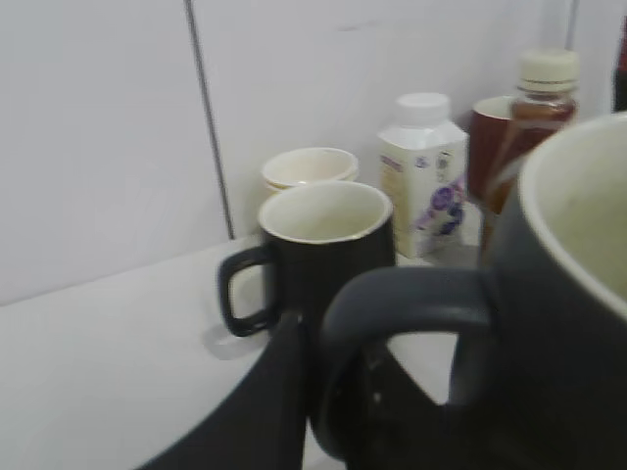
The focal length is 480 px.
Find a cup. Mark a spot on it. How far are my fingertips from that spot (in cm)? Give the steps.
Where the fingertips would meet: at (324, 361), depth ≈ 12.0 cm
Cup: at (327, 229), depth ≈ 32.2 cm
Ahead = object depth − fingertip depth = 32.2 − 12.0 = 20.2 cm
Right of the fingertips ≈ 0.7 cm
Down from the fingertips ≈ -2.8 cm
Straight-line distance = √(ahead² + right² + down²) = √(20.2² + 0.7² + (-2.8)²) = 20.4 cm
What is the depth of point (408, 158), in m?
0.354
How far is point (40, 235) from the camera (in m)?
0.374
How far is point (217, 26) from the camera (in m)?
0.368
